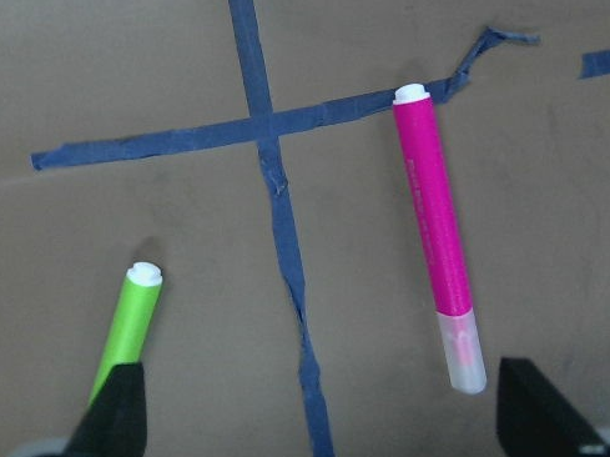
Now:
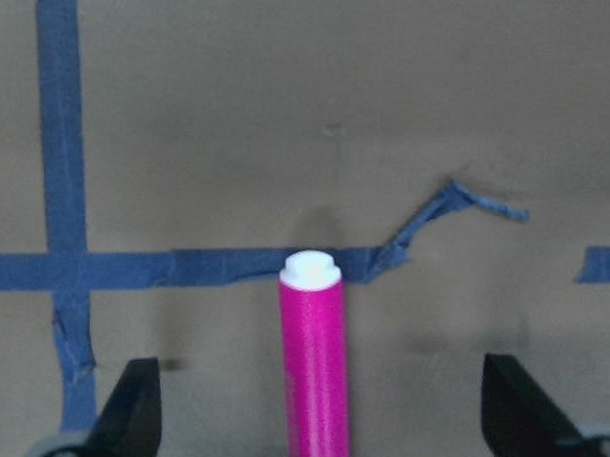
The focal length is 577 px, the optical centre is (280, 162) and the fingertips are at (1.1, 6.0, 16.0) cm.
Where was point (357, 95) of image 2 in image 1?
out of view
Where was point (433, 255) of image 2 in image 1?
[484, 76]
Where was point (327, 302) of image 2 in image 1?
[425, 109]
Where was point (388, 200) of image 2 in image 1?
[450, 47]
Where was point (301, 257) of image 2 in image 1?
[404, 88]
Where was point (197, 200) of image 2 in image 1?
[334, 69]
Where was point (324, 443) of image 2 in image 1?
[440, 208]
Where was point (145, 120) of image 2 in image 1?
[295, 25]
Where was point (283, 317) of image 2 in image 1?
[399, 126]
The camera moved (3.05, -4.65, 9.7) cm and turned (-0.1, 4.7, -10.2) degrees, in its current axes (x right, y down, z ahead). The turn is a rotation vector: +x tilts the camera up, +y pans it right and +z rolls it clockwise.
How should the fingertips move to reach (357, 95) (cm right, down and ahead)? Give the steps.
Same point in image 1: out of view, so can't triangulate
Depth by eye ≈ 14.5 cm
Right of the camera = (x - centre x) * depth / focal length = (357 - 280) * 14.5 / 577 = 1.9 cm
Down from the camera = (y - centre y) * depth / focal length = (95 - 162) * 14.5 / 577 = -1.7 cm
Offset = (right, down, depth) - fingertips = (1.9, -1.7, 14.5) - (1.1, 6.0, 16.0) = (0.8, -7.7, -1.5) cm
If I closed now, would that point be between the fingertips? no
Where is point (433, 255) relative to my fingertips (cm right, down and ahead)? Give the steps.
Same point in image 1: (484, 76)
Lens distortion: small
Corrected for the turn = (484, 76) rotated by (0.1, -4.7, 10.2) degrees = (444, 110)
Shift in y = 110 - 255 = -145 px
Pixels from centre = 110 - 162 = -52 px
Depth = (focal length * move down - pixels from centre * move ahead) / shift = (577 * (-4.65) - (-52) * 9.7) / (-145) = (-2683.05 - (-504.4)) / (-145) = -2178.65 / (-145) = 15.0 cm
Right of the camera = (x - centre x) * depth / focal length = (433 - 280) * 15.0 / 577 = 4.0 cm
Down from the camera = (y - centre y) * depth / focal length = (255 - 162) * 15.0 / 577 = 2.4 cm
Offset = (right, down, depth) - fingertips = (4.0, 2.4, 15.0) - (1.1, 6.0, 16.0) = (2.9, -3.6, -1.0) cm
If I closed now, would that point be between the fingertips? no
